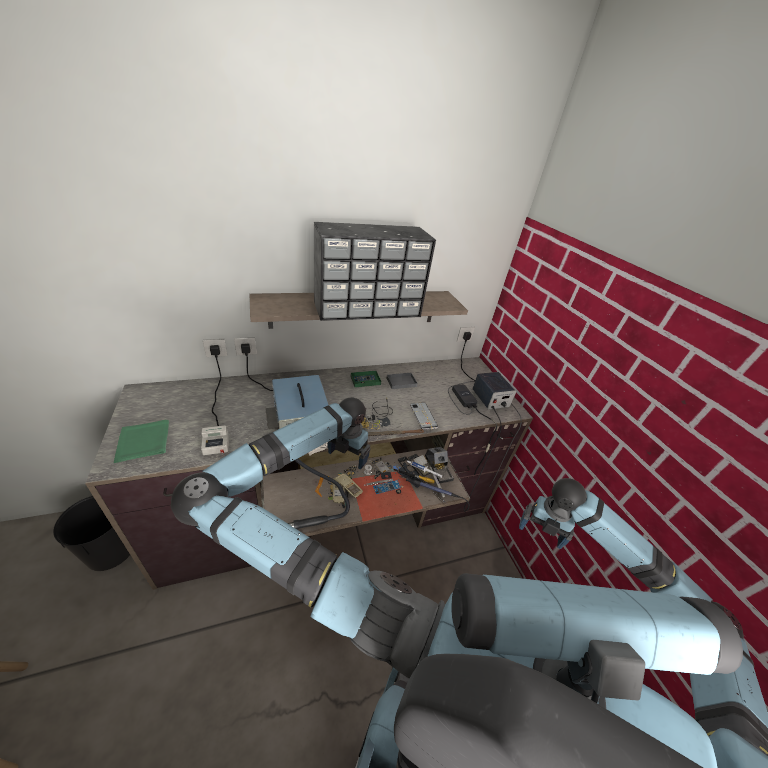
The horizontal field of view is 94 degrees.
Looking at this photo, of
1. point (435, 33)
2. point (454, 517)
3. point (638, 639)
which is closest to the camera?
point (638, 639)

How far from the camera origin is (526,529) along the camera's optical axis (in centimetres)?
174.2

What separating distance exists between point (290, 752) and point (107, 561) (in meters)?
1.083

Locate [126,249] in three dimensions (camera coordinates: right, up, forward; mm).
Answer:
(-864, 451, 1190)

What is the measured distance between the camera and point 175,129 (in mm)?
1043

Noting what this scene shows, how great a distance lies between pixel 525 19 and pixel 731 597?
5.936 feet

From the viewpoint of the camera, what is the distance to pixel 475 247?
61.79 inches

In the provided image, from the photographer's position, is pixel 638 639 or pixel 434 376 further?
pixel 434 376

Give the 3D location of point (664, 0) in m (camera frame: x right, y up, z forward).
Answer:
(0.777, 1.063, 0.983)

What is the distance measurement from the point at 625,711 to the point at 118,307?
5.572ft

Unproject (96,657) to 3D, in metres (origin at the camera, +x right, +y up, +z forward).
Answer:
(-1.109, -1.055, 1.368)

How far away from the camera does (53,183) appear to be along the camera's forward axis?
103.7 centimetres

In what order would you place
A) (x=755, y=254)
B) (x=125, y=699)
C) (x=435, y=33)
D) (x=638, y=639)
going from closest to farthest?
(x=638, y=639) → (x=755, y=254) → (x=435, y=33) → (x=125, y=699)

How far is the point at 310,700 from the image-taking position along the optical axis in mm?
1344

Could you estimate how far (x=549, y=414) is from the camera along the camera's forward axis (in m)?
1.528

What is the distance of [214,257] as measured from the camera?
128.4cm

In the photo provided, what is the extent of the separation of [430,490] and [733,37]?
150.0cm

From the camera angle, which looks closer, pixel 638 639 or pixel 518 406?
pixel 638 639

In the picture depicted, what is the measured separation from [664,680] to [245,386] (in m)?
1.840

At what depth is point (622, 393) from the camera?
1.201m

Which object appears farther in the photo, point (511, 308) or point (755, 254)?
point (511, 308)

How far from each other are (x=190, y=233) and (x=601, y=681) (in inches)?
58.85

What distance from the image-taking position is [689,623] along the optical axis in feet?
1.508
